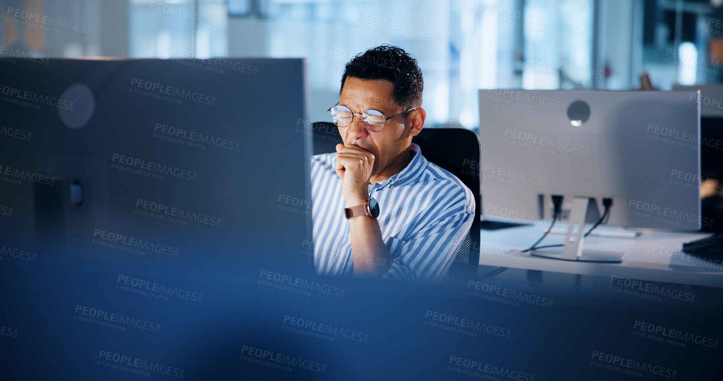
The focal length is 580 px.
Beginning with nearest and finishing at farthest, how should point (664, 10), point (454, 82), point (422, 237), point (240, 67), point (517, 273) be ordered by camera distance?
point (240, 67) < point (422, 237) < point (517, 273) < point (454, 82) < point (664, 10)

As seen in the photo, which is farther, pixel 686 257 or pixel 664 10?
pixel 664 10

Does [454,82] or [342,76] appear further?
[454,82]

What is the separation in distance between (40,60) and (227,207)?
41 centimetres

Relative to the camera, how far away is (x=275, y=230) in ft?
2.71

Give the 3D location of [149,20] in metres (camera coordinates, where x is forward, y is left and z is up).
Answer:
(4.38, 1.59, 1.28)

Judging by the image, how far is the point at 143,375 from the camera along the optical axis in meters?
0.82

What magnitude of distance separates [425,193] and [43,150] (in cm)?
95

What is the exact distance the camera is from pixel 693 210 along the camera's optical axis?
1.83 metres

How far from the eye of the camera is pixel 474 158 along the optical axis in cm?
169

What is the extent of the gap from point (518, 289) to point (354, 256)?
74 centimetres

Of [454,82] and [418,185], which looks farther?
[454,82]

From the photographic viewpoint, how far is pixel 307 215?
804mm

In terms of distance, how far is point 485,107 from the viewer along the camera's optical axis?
2002 millimetres

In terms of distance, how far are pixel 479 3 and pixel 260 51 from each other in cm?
202

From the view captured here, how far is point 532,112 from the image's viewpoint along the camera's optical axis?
6.29 ft

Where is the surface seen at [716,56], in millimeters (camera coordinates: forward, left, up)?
(6566, -3993, 1504)

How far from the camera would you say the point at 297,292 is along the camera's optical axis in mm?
740

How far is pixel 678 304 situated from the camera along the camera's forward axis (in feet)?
2.32

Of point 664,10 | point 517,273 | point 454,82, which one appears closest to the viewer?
point 517,273

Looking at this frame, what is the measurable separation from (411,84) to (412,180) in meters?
0.26

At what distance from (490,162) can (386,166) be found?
57cm

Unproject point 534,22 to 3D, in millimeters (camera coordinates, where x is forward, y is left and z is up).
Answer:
(5426, -1612, 1560)
